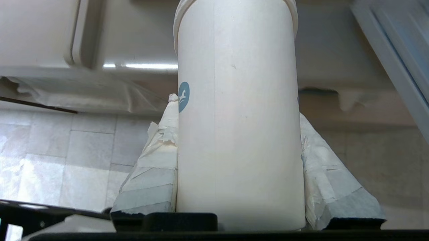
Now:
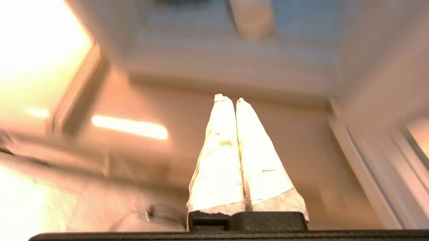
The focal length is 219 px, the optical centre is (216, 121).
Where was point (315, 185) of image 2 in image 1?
[334, 76]
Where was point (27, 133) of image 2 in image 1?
[52, 69]
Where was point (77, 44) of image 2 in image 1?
out of view
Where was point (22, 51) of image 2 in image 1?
out of view
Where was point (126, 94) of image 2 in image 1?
[133, 14]
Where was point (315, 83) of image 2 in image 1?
out of view
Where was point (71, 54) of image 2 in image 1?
out of view
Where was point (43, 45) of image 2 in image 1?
out of view
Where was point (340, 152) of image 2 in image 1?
[361, 39]
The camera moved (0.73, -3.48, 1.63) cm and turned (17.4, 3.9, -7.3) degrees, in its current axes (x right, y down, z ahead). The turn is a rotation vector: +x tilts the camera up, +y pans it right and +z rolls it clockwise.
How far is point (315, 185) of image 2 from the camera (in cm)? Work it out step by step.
Match in image 1: (334, 76)
Lens distortion: small
Without the rotation = (334, 76) rotated by (-17.4, -3.9, 7.3) degrees = (315, 157)
Parallax in y = 157 - 185 = -28 px
Pixels from centre = 157 - 121 = 36 px
Depth = (focal length × move down - pixels from centre × move ahead) / parallax = (219 × (-3.48) - 36 × 1.63) / (-28) = (-762.12 - 58.68) / (-28) = -820.8 / (-28) = 29.3 cm
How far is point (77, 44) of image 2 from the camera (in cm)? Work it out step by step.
Match in image 1: out of view, so can't triangulate
Depth ≈ 44.4 cm
